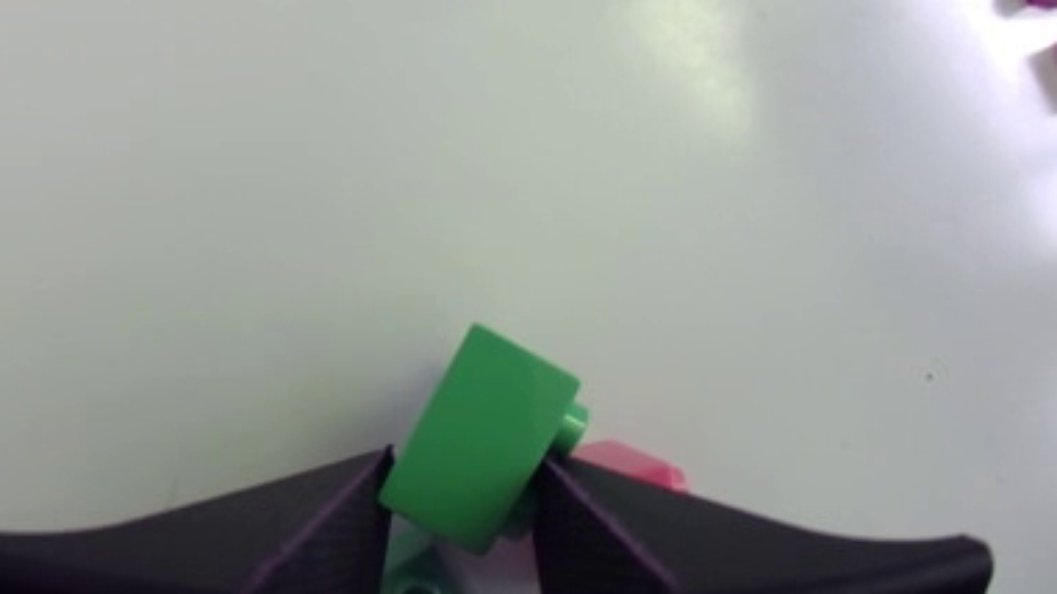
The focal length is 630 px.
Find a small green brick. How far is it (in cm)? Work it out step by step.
Location: (500, 412)
Opposite edges: (439, 531), (536, 360)
Size in pixels = √((536 - 439)² + (531 - 360)²) = 197 px
Actual size ≈ 3.1 cm
Depth = focal length · actual size / size in pixels = 630 · 3.1 / 197 = 9.9 cm
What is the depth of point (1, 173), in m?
0.128
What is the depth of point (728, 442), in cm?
13.8
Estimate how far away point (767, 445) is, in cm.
13.9
